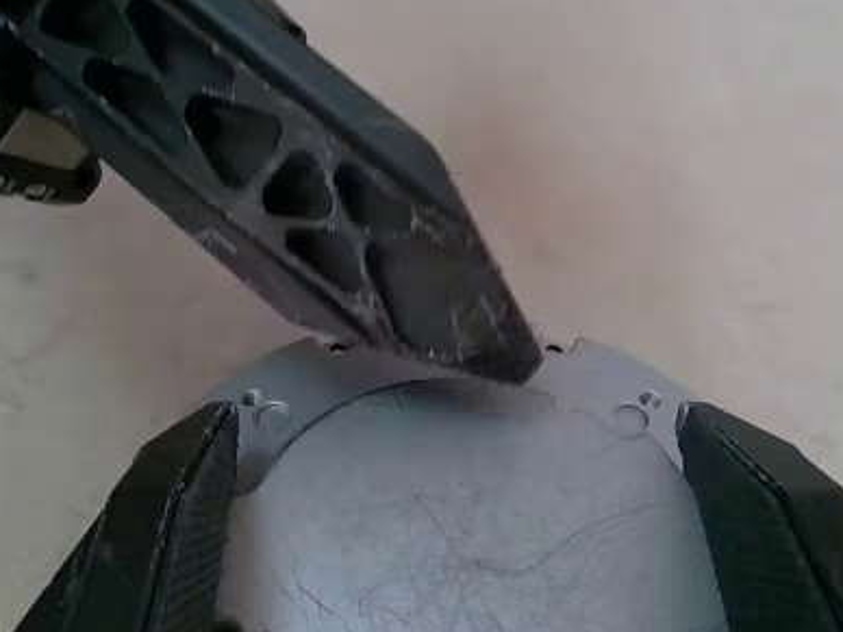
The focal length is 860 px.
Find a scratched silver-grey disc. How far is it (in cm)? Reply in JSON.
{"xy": [470, 600], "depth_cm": 9.0}
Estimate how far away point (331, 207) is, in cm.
9.7
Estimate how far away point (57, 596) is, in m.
0.072
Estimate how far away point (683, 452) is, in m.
0.102
